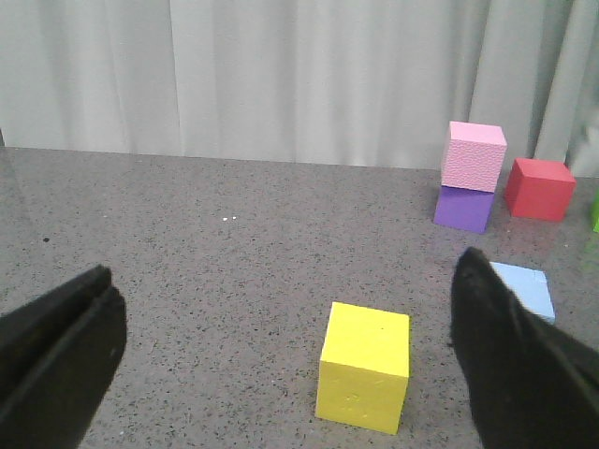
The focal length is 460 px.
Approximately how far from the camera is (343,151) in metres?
0.73

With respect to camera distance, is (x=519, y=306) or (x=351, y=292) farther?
(x=351, y=292)

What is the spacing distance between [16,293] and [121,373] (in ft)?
0.53

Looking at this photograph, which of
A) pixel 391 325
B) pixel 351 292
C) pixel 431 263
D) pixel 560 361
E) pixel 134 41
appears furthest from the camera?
pixel 134 41

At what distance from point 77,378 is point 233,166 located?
64.7cm

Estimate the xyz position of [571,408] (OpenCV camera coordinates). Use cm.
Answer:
(3.9, 2.9, 6.6)

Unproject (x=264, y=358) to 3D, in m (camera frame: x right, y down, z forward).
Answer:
(-0.030, 0.132, 0.391)

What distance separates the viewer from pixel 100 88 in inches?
27.57

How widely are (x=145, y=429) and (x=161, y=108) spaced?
49.8 centimetres

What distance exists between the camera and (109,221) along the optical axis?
56.9 centimetres

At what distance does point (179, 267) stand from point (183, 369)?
0.14 metres

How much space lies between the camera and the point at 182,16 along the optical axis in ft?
2.11

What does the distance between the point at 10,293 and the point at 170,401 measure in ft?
0.72

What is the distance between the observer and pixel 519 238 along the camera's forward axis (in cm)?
56.5

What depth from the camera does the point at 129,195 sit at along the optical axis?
0.63 metres

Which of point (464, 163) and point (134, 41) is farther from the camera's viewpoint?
point (134, 41)

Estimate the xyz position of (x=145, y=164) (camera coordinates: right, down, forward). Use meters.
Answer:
(-0.240, -0.062, 0.715)

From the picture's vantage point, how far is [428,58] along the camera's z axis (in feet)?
2.15

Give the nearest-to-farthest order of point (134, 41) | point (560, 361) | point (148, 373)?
point (560, 361) → point (148, 373) → point (134, 41)

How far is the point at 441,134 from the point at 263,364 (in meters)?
0.47

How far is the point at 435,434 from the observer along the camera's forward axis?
33.6cm

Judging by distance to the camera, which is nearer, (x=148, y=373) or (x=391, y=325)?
(x=391, y=325)

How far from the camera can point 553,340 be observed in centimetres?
7.2
